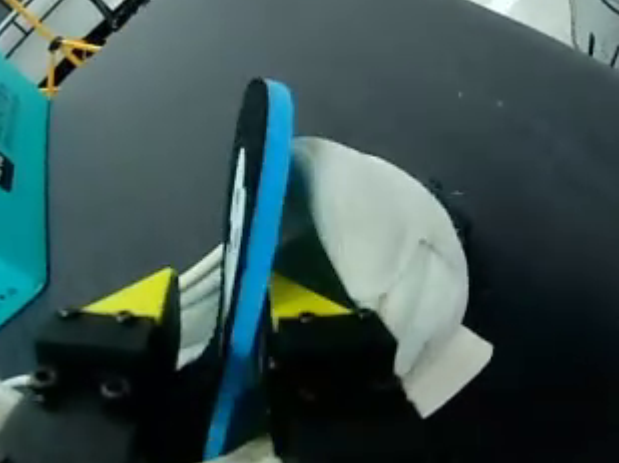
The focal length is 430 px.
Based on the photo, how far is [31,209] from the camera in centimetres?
36.0

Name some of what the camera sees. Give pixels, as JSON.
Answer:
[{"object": "insole", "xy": [253, 195]}]

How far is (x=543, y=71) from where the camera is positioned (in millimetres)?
211

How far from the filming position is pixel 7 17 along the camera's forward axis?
180.1cm

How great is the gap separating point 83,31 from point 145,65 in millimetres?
2792

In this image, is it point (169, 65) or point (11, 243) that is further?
point (169, 65)

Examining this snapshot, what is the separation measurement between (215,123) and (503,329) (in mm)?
261

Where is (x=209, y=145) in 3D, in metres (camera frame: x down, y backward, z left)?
(-0.066, -0.316, 0.077)

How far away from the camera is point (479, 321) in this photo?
0.180 metres

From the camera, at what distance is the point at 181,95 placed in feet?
1.205

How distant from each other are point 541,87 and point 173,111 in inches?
12.09

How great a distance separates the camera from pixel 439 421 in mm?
167

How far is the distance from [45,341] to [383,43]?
28.2 centimetres

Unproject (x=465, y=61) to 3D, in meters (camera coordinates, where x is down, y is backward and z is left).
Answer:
(-0.099, -0.240, -0.104)

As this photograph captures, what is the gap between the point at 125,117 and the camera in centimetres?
40.0

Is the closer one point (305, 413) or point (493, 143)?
point (305, 413)

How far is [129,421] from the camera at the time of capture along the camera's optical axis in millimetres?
67
